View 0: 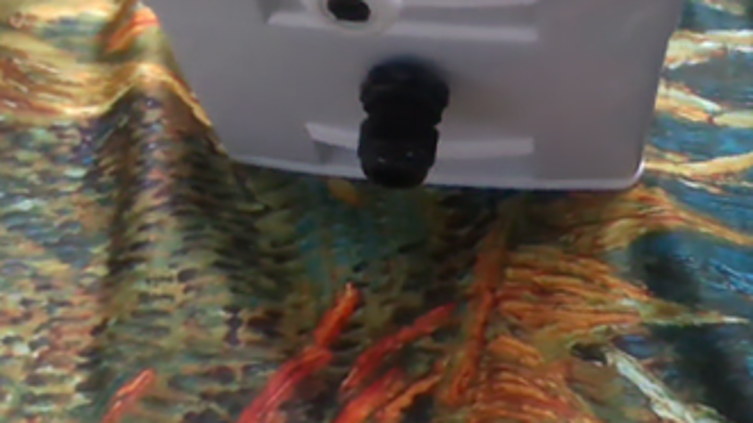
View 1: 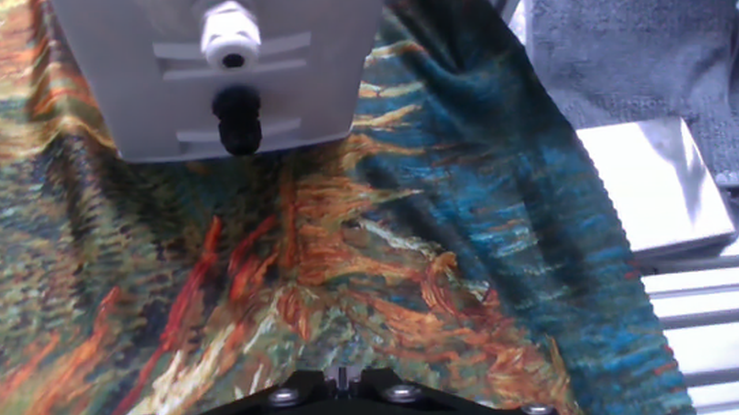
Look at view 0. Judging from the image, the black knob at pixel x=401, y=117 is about 4.1 cm long.
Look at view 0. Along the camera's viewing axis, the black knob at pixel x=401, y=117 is 32.8 cm out.
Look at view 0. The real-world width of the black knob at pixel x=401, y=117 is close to 2.4 cm.
